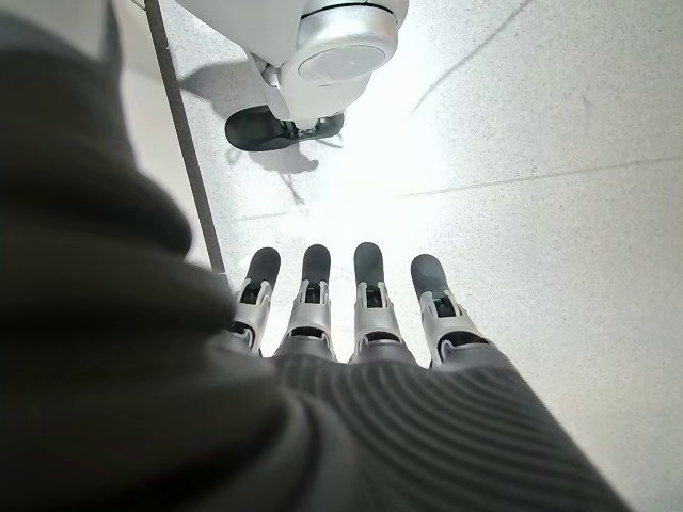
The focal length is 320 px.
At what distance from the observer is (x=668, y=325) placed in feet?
1.757

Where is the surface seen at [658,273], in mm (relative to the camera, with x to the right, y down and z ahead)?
(568, 22, 514)

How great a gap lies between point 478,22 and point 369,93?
0.174 m

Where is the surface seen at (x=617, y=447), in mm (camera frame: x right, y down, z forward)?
(600, 372, 615)

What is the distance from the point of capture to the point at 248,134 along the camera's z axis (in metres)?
0.479

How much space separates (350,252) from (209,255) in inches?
9.15

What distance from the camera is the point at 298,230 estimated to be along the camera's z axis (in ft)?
1.770

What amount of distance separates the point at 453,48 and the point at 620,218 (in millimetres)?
373

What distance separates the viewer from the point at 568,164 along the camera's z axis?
48.3 cm

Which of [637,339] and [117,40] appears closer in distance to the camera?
[117,40]

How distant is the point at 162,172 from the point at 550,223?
576 millimetres

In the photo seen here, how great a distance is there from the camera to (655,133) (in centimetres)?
45.9

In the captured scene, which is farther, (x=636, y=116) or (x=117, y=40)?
(x=636, y=116)

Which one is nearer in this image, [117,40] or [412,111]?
[117,40]

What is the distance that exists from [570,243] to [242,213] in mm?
539

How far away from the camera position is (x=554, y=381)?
0.585 meters

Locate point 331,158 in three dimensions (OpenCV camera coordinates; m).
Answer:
(0.027, -0.162, 0.505)

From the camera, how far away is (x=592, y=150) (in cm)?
47.5

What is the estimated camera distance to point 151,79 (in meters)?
0.386

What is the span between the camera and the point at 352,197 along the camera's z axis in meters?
0.519

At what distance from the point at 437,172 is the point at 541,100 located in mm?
173
